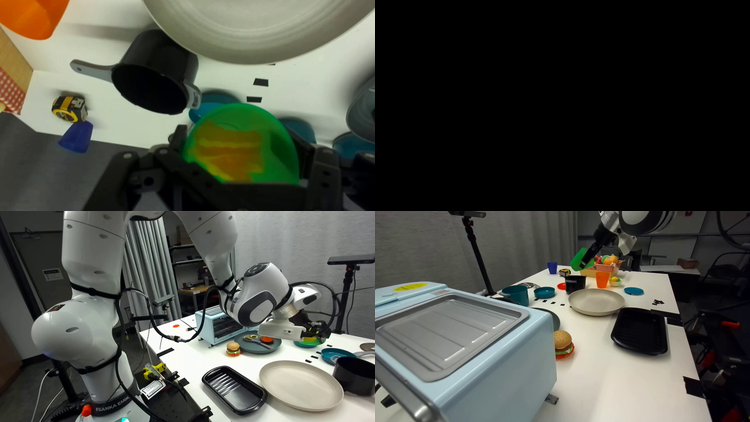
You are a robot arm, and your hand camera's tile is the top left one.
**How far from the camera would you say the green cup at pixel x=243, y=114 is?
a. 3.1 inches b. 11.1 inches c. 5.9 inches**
c

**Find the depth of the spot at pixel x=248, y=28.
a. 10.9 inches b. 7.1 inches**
a

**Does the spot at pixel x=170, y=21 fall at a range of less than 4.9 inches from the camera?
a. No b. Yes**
a

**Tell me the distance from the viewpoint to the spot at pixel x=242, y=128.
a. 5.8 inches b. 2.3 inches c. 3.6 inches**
a

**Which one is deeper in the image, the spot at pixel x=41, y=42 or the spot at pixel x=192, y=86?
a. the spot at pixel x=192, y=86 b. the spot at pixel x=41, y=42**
b

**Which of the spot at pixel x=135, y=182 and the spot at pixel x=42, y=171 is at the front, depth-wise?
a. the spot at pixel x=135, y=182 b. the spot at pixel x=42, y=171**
a

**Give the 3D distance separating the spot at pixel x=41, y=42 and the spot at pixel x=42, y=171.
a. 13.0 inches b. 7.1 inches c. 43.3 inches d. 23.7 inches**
c

